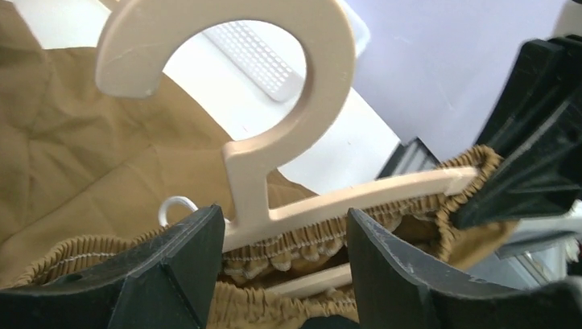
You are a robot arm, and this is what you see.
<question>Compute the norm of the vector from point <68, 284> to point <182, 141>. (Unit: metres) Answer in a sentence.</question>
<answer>Point <68, 284> and point <182, 141> are 0.394 metres apart.</answer>
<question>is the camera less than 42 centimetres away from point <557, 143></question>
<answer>yep</answer>
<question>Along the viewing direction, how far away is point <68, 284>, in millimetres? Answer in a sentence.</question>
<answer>Point <68, 284> is at a depth of 68 millimetres.</answer>
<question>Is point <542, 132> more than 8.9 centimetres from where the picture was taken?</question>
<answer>yep</answer>
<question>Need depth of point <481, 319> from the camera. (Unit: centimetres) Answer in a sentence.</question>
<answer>The estimated depth of point <481, 319> from the camera is 4.4 centimetres.</answer>
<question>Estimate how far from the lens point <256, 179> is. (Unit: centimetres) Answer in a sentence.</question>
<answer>The camera is separated from point <256, 179> by 14.1 centimetres.</answer>
